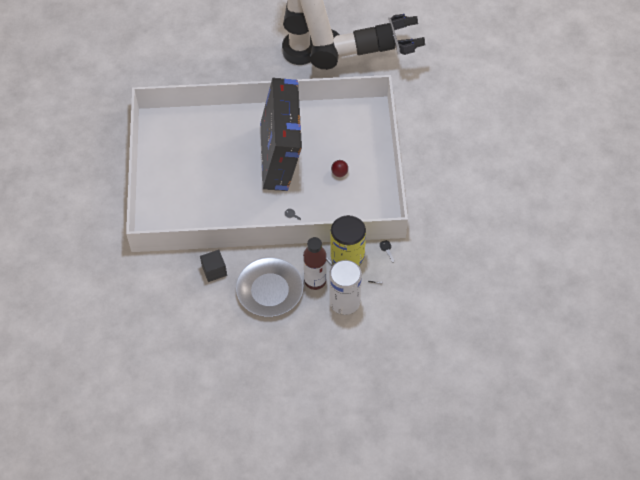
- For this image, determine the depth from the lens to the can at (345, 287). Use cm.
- 225 cm
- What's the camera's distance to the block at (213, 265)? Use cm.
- 237 cm
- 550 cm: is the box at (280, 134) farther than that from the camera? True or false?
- false
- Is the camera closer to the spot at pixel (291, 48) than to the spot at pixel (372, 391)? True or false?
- false
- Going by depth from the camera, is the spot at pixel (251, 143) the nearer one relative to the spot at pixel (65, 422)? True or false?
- false
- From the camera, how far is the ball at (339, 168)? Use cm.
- 250 cm
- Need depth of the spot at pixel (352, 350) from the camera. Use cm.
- 231 cm
